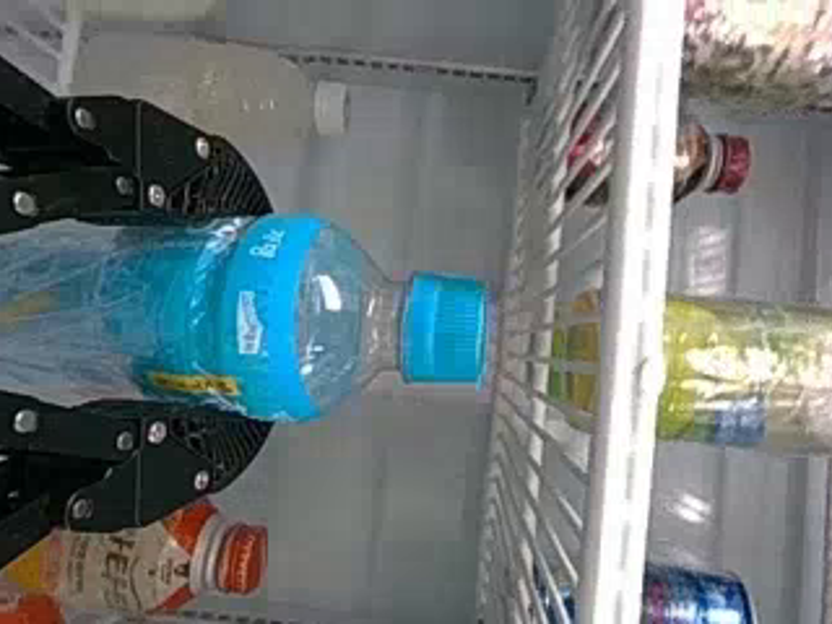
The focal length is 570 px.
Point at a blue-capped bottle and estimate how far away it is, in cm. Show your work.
Position in the image: (240, 315)
Edges: (237, 219), (237, 409)
Span in the image = 409 − 219 = 190 px
Real span ≈ 5.2 cm
Distance = focal length × real span / span in the image = 570 × 5.2 / 190 = 15.6 cm
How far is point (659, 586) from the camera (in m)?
0.318
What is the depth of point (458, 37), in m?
0.427
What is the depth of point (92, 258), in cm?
15.3
